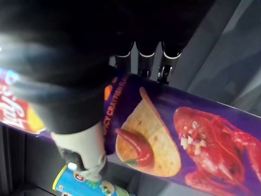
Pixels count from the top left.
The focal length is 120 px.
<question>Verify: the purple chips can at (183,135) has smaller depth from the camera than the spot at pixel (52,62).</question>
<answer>no</answer>
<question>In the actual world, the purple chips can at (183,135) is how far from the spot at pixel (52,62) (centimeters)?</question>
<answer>about 8.6 cm</answer>
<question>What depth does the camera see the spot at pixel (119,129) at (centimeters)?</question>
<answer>about 8.7 cm</answer>
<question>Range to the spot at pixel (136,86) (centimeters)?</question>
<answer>about 9.2 cm</answer>
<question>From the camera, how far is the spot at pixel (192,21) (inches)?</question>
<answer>about 2.5 in</answer>
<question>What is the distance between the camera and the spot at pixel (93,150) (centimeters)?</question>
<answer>about 7.2 cm</answer>
